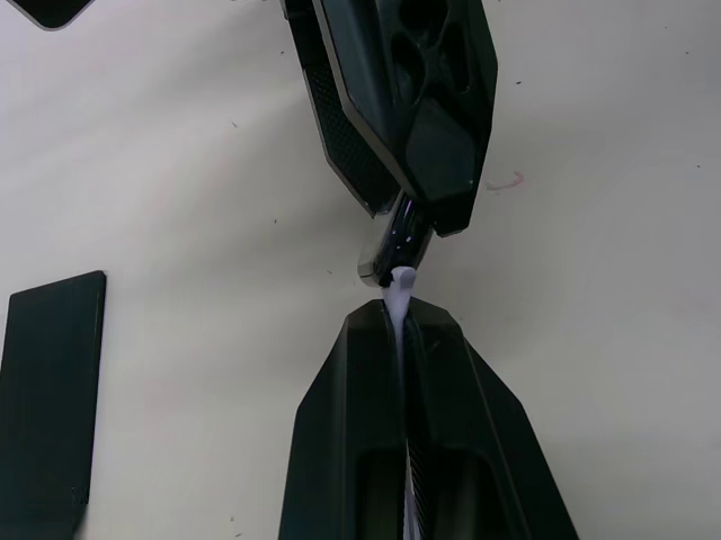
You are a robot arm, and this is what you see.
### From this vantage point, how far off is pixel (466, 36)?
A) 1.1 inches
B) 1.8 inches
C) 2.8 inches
C

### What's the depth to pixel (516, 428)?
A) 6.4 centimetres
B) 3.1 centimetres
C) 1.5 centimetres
A

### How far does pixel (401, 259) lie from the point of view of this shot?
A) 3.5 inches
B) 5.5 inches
A

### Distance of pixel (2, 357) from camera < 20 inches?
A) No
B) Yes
B

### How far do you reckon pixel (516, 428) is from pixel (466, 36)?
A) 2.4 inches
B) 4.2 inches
A

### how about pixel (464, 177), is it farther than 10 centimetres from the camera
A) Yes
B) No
B

